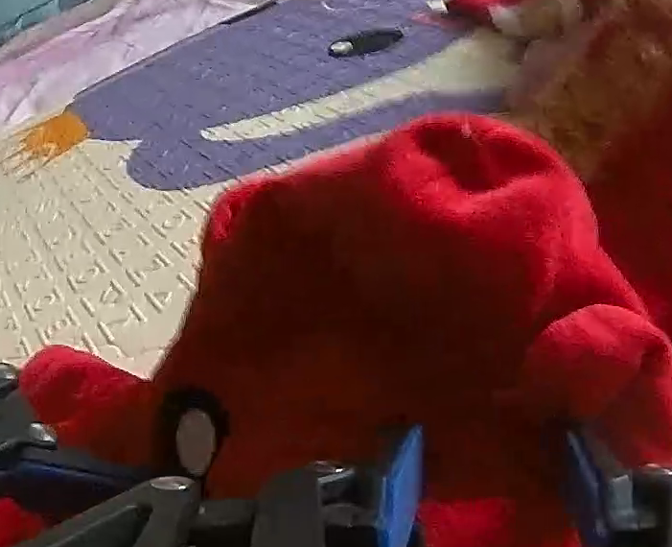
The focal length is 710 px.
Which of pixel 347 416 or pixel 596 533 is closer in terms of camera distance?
pixel 596 533

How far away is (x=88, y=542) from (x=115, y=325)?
23.3 centimetres

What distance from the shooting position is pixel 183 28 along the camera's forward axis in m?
0.683

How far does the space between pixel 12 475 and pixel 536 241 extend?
0.426ft

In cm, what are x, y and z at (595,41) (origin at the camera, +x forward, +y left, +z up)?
(31.3, -12.0, 11.2)

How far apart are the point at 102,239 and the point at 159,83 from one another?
0.218m

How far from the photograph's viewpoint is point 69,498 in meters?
0.162

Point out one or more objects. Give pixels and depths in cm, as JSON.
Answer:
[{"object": "red fleece garment", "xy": [392, 280], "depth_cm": 13.8}]

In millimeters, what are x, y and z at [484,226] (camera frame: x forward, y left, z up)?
(129, -27, 9)

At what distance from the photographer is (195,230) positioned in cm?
35.0

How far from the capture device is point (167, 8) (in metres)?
0.785

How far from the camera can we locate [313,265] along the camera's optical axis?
0.145 metres

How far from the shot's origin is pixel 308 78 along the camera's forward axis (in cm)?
48.0

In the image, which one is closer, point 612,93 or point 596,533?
point 596,533

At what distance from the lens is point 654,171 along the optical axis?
0.267m

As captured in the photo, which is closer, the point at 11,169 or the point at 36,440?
the point at 36,440

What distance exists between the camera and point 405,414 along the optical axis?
13.6 cm
